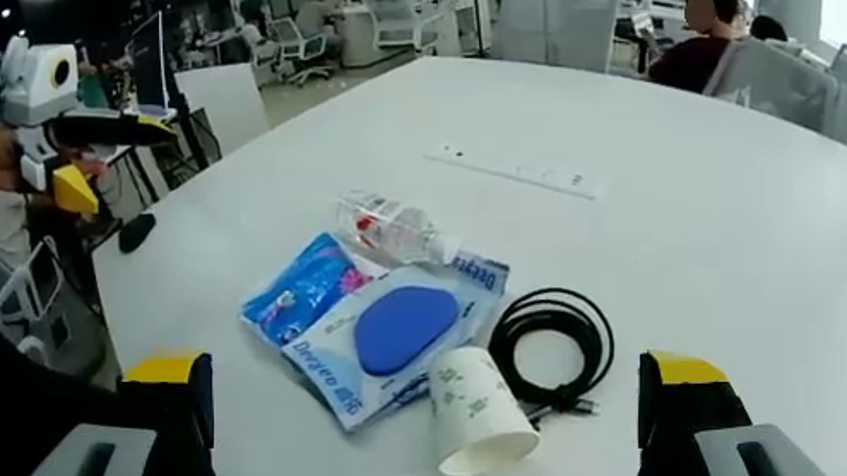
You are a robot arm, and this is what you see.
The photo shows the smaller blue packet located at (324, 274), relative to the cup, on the left.
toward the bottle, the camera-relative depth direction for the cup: farther
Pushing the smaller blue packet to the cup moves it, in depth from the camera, closer
